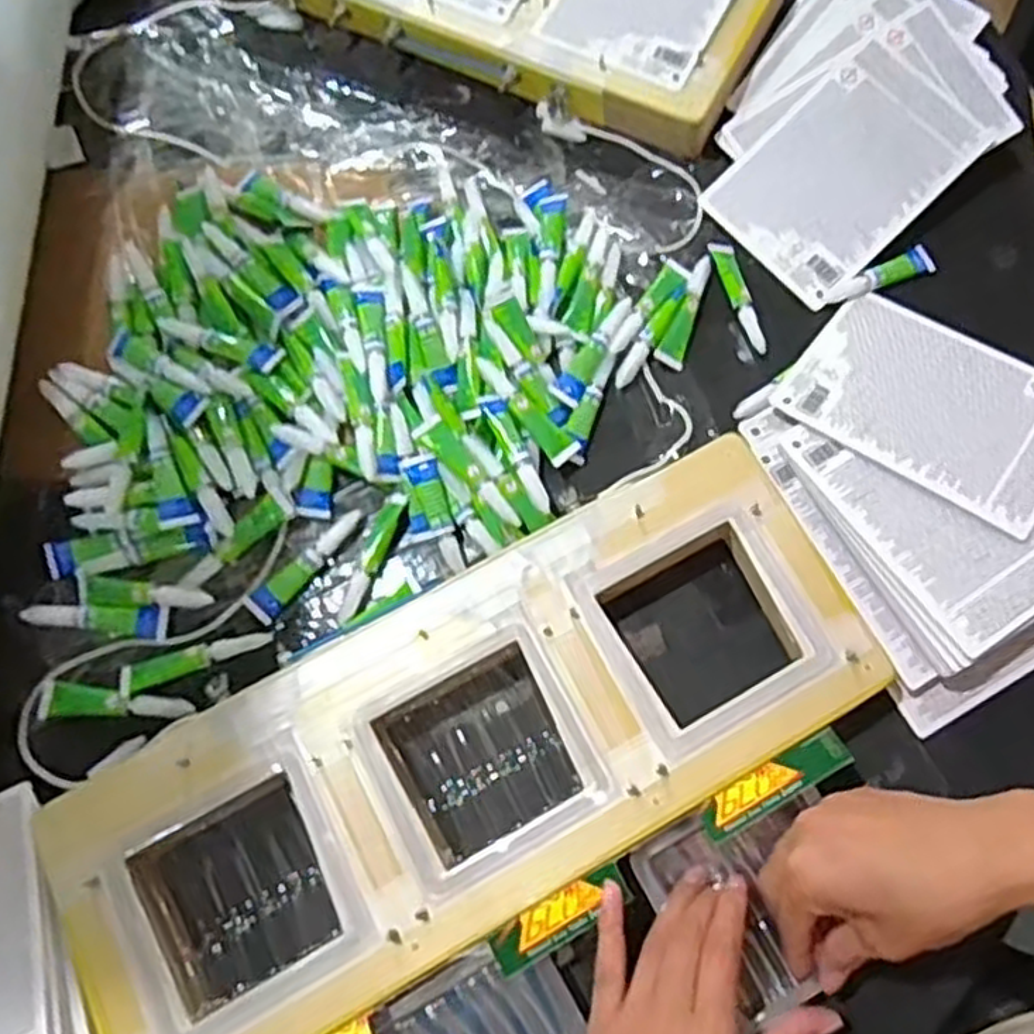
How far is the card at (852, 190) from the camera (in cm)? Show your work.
Edges: (756, 261), (937, 89)
Actual span ≈ 17.0 cm
Span in pixels = sqrt((937 - 756)^2 + (261 - 89)^2) = 250 px
Focal length ≈ 900 px
Depth = focal length * actual span / span in pixels = 900 * 17.0 / 250 = 61.2 cm
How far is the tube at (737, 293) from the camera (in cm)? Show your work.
Edges: (717, 242), (761, 358)
Actual span ≈ 8.2 cm
Span in pixels = sqrt((761 - 717)^2 + (358 - 242)^2) = 124 px
Depth = focal length * actual span / span in pixels = 900 * 8.2 / 124 = 59.5 cm
